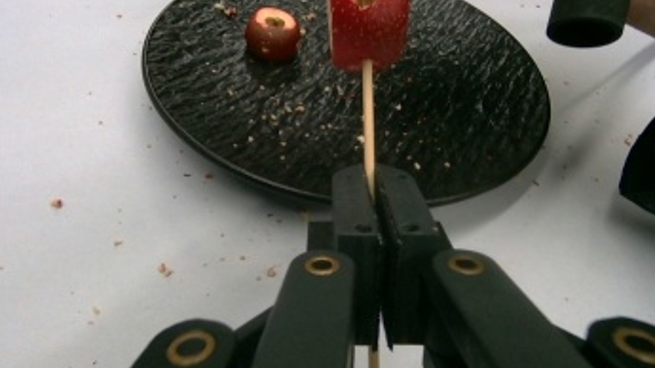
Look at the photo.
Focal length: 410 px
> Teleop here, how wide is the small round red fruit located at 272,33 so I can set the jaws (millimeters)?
28 mm
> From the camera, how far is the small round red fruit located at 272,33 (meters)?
0.215 m
